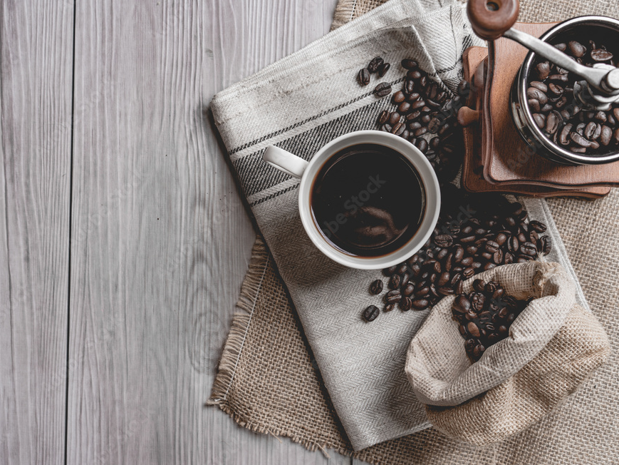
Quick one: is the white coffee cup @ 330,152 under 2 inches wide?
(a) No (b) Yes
(a)
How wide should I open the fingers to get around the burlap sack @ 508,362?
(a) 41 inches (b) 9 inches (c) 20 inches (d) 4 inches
(d)
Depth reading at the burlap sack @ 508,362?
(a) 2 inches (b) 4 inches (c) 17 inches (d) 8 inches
(c)
